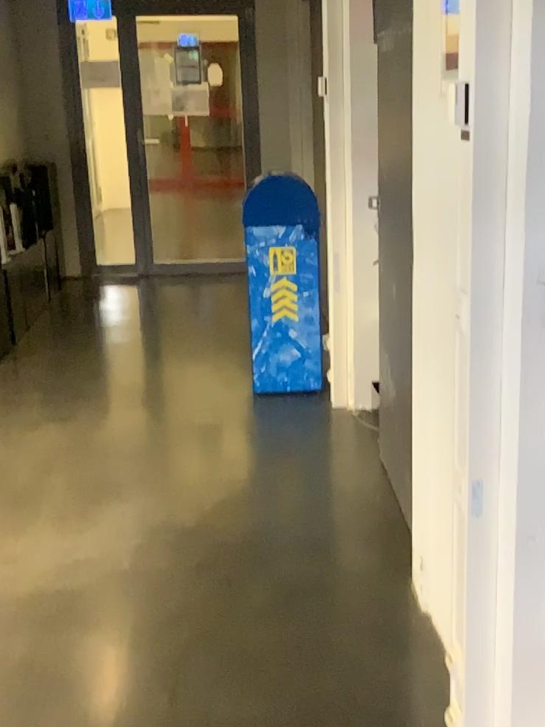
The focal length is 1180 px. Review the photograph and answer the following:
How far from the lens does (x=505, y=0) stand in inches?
85.5

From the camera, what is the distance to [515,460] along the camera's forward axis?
7.70ft

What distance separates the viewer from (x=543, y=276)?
2241 mm

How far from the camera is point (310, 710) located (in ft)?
9.68

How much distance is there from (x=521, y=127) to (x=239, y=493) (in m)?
2.53

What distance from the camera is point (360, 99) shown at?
14.8 feet

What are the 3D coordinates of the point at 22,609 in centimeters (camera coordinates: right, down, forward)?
(-75, 74, 358)

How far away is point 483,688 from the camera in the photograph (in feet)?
8.23

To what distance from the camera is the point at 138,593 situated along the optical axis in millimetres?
3661

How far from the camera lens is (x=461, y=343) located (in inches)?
94.7

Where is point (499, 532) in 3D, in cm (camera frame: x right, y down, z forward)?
(47, 35, 239)

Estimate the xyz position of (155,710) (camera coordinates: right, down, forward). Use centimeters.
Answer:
(-30, 88, 298)

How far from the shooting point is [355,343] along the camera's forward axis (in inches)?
196
